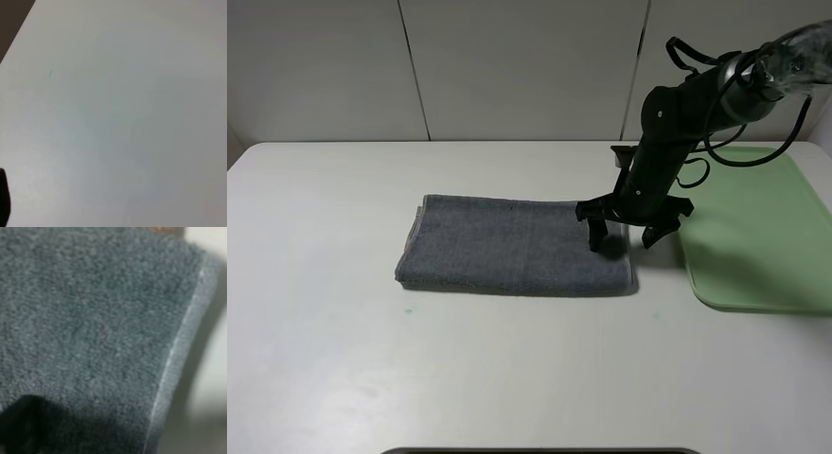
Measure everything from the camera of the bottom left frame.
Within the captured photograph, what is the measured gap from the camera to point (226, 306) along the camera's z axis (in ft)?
0.317

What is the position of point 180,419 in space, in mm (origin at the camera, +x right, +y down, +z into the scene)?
(26, 31, 113)

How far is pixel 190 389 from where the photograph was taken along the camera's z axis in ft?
0.356

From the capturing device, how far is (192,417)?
11.2 cm

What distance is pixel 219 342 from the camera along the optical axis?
0.101m

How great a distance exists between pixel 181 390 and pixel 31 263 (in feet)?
0.231

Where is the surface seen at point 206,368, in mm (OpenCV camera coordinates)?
(34, 10, 105)

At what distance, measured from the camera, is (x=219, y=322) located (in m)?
0.099

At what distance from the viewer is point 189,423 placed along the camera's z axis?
0.113m

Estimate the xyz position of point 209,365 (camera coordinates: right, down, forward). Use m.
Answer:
(0.035, 0.009, 0.104)

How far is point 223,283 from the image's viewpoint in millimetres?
95

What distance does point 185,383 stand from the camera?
0.108 metres

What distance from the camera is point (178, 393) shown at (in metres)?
0.110
